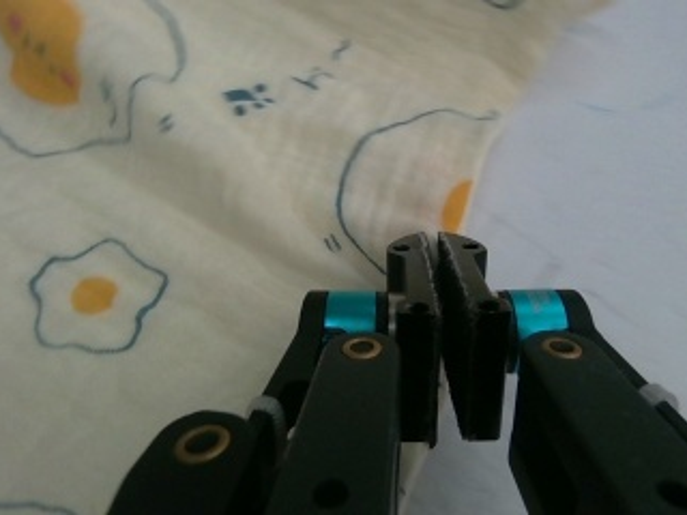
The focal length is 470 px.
(1) Could a parallel gripper set to 1.6 inches close around the blue-outlined flower at (97, 288)?
Solution: Yes
(2) Checking: how far is the blue-outlined flower at (97, 288) from my camera right now?
Solution: 3.6 inches
